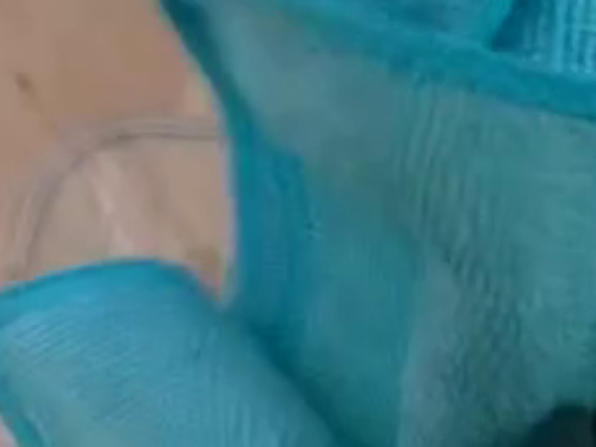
**Find the depth of point 287,227. In cm, please. Just the number.**
13.4

**closer to camera: point 113,6 or point 258,50?**
point 258,50

**Point 352,167 is how far from the camera (cm)? Just the number.**
11.7

**How far away does point 170,217 sit from the point where this was shot (cm)? Just the number.**
18.8

**For this image, determine the depth of point 141,193. In cm, please. Just the number.**
19.1

**What depth does the camera see point 113,162 at (cm)? Just the number.**
19.5

